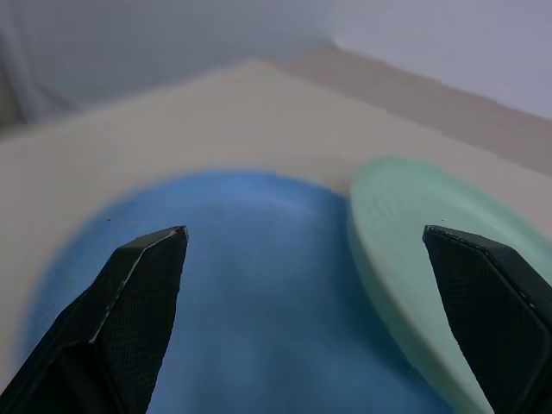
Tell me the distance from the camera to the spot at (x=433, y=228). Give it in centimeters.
~9.8 centimetres.

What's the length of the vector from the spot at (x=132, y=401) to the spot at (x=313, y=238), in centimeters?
~14.8 centimetres.

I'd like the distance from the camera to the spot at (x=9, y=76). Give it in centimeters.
~92.0 centimetres.

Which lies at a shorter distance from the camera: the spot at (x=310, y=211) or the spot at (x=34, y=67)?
The spot at (x=310, y=211).

